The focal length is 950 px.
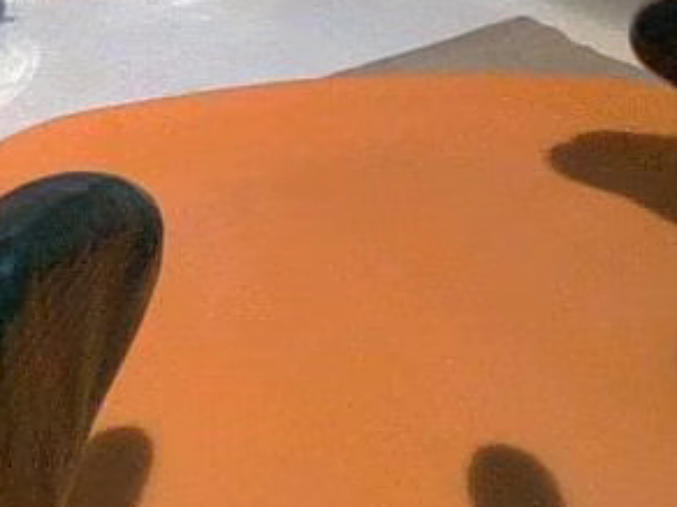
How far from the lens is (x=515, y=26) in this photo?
36.4 cm

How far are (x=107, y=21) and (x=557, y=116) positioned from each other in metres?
0.208

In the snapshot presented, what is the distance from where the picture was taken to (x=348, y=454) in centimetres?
18.7

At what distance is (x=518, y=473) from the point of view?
0.597 ft

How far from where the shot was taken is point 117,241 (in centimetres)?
9.4

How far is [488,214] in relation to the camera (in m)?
0.245

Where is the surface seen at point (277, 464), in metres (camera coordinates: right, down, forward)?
(-0.012, 0.040, 0.186)

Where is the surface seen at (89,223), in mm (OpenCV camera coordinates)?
(-23, -3, 87)

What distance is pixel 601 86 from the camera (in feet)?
0.952

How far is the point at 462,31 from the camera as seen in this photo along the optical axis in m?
0.364

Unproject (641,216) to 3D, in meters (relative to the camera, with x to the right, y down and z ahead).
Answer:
(0.079, -0.010, 0.243)

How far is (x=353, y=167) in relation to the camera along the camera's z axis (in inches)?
10.37

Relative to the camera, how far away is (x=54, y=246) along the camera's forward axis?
0.262ft
